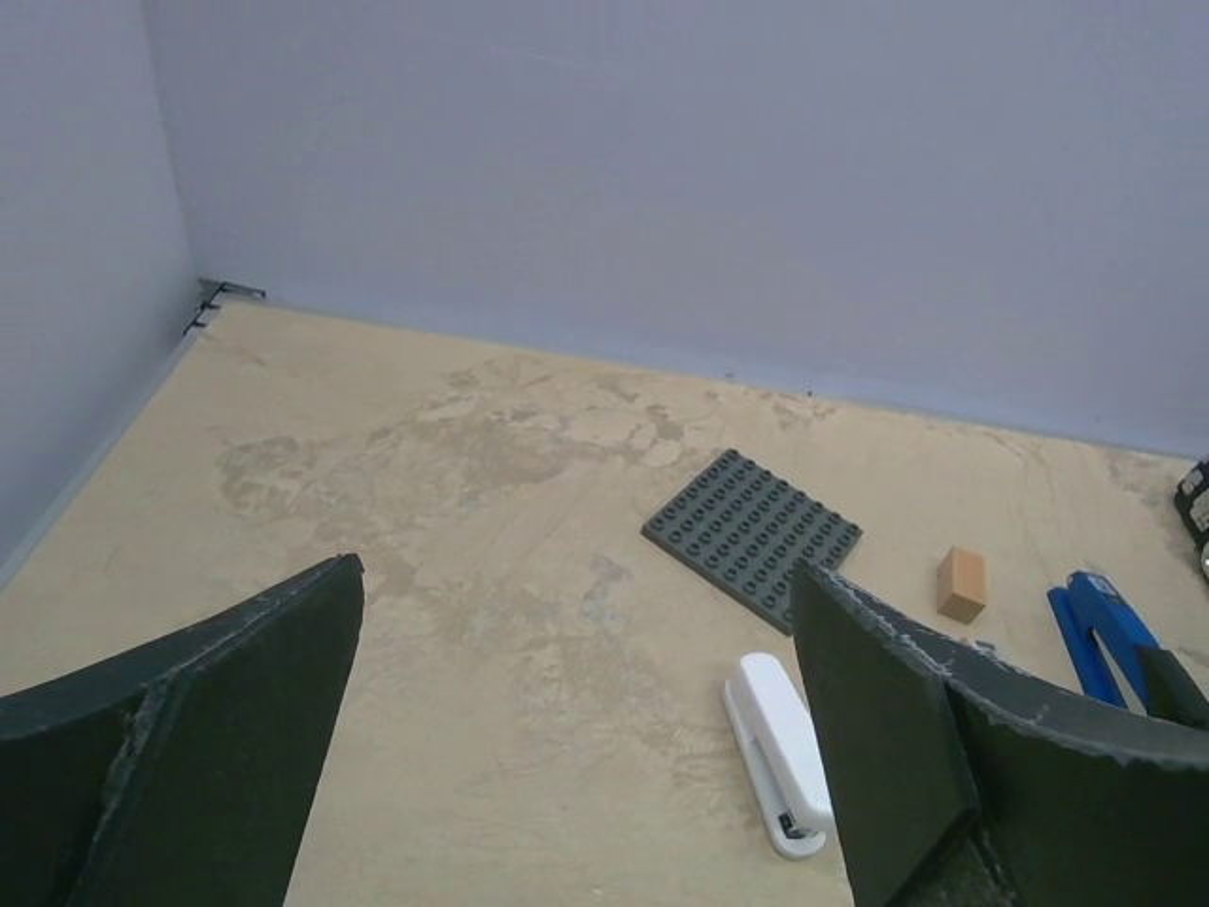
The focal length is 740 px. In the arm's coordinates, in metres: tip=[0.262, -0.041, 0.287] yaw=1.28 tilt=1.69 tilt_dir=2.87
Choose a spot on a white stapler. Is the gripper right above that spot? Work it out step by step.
White stapler: at (775, 728)
Spot straight below the gripper: below the image
Offset right in the image ~ 0.141 m
Offset up in the image ~ 0.106 m
Image right, in the arm's axes = (cos(yaw), sin(yaw)) = (cos(1.28), sin(1.28)) = (0.287, 0.958)
Image up, in the arm's axes = (-sin(yaw), cos(yaw)) = (-0.958, 0.287)
Move = offset right * image right + offset up * image up = 0.141 * (0.287, 0.958) + 0.106 * (-0.958, 0.287) = (-0.061, 0.165) m
Target = tip + move = (0.262, -0.041) + (-0.061, 0.165) = (0.201, 0.124) m
Length of the move = sqrt((-0.061)**2 + 0.165**2) = 0.176 m
Lined up (within 0.02 m)? 0.176 >= 0.02, so no
